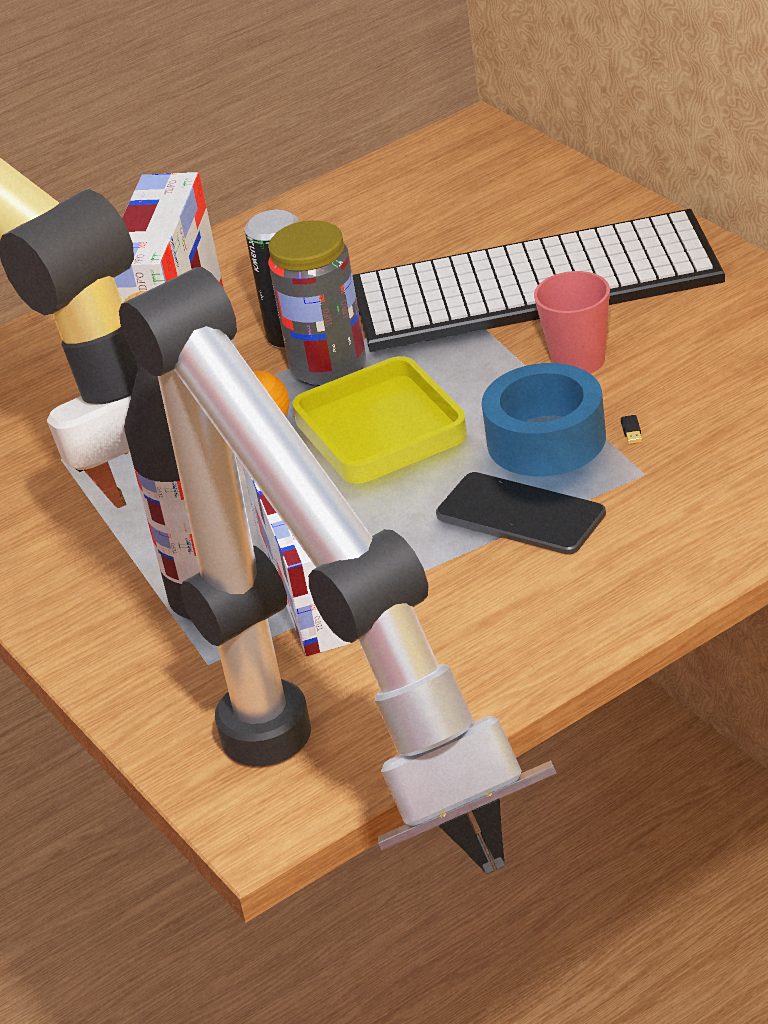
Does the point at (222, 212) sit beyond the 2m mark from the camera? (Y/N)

Y.

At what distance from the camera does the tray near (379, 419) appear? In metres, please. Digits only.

2.14

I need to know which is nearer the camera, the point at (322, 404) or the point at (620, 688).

point at (620, 688)

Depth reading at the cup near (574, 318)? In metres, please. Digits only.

2.11

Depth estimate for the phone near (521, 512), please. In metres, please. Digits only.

1.99

